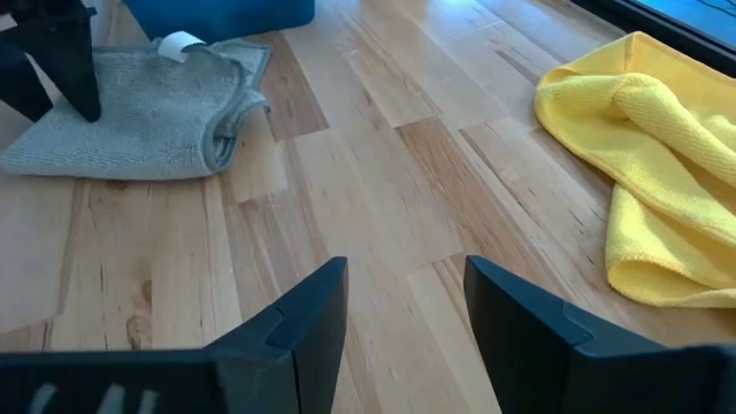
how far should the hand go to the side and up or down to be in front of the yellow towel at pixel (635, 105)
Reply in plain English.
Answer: 16.7 cm to the right and 3.3 cm up.
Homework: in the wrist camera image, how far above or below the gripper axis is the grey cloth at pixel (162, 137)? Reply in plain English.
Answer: It's 1.3 cm up.
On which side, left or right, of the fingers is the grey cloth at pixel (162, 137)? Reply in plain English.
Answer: Left.
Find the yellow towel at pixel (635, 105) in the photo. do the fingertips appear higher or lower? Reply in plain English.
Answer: The fingertips are lower in the photo.
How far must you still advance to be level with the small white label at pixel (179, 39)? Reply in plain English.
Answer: Around 19.8 cm forward.
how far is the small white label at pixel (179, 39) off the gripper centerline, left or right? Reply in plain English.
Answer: Around 15.2 cm to the left.
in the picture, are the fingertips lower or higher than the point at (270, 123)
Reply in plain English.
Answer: The fingertips are lower in the picture.
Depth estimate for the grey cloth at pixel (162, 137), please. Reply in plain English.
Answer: Estimated at 24.8 cm.
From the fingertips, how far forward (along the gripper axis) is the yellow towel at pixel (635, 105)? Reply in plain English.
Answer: 16.5 cm forward.
